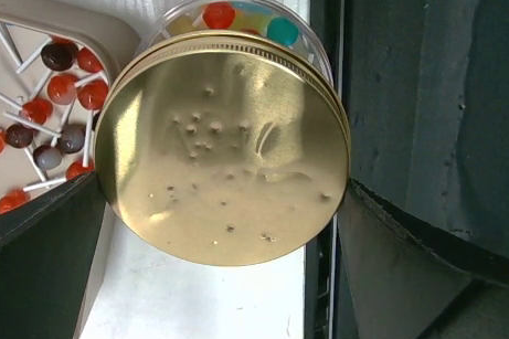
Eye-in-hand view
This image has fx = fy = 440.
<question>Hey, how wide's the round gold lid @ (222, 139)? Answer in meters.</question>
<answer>0.078 m</answer>
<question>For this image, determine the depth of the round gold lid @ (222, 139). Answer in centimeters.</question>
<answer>13.2 cm</answer>
